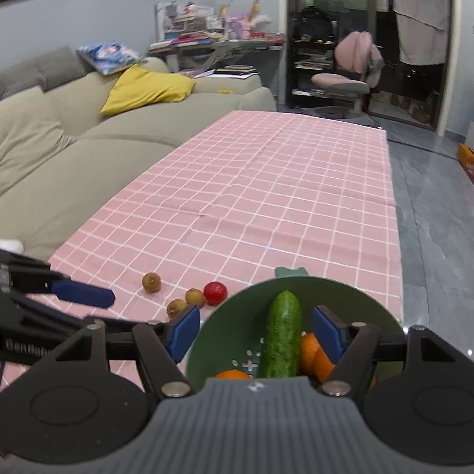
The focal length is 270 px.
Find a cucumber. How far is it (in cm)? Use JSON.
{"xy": [280, 354], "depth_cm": 23.2}
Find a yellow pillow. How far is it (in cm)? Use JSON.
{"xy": [140, 87], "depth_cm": 113.3}
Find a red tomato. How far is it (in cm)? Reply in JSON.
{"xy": [215, 291], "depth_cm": 32.9}
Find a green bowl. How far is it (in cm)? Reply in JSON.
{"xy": [227, 342], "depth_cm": 25.8}
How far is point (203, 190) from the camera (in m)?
0.54
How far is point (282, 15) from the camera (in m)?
1.97
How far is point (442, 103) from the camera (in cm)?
200.9
